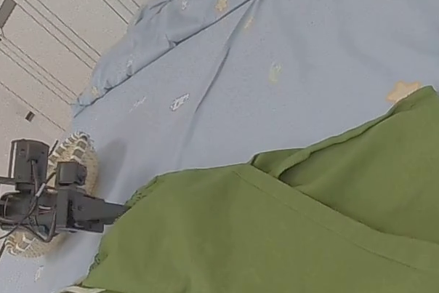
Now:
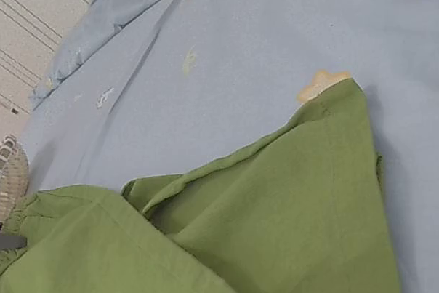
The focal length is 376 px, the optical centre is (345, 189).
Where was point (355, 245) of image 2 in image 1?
out of view
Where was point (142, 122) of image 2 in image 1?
[236, 119]
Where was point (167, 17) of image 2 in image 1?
[234, 37]
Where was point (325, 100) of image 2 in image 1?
[412, 99]
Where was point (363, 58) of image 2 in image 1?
[428, 73]
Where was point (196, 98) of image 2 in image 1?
[291, 100]
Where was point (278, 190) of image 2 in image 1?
[386, 151]
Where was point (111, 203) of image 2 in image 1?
[244, 170]
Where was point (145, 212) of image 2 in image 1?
[276, 175]
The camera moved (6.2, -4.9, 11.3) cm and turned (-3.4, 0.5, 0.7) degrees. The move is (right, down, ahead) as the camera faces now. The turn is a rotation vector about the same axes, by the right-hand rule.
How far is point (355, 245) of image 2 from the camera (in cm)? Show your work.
Same point in image 1: out of view, so can't triangulate
Depth ≈ 14.9 cm
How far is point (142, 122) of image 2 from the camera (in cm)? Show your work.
Same point in image 1: (236, 119)
Lens distortion: too large to triangulate
Depth ≈ 35.6 cm
